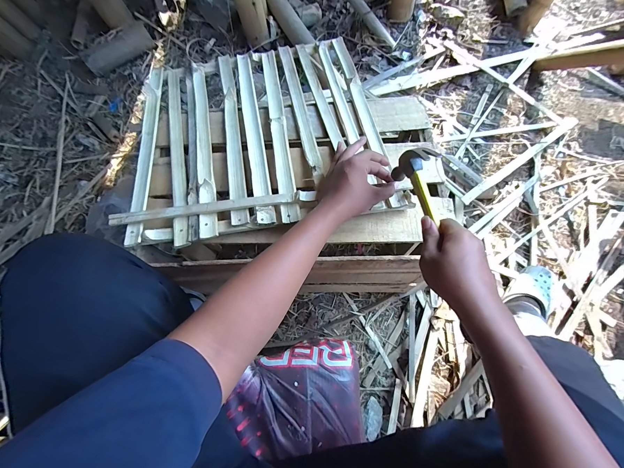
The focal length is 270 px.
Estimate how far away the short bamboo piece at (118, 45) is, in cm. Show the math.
Edge pixels: (86, 66), (148, 32)
Actual size ~ 26.9 cm
Apparent size = sqrt((148 - 86)**2 + (66 - 32)**2) = 71 px
Depth = focal length * actual size / apparent size = 270 * 26.9 / 71 = 102.3 cm
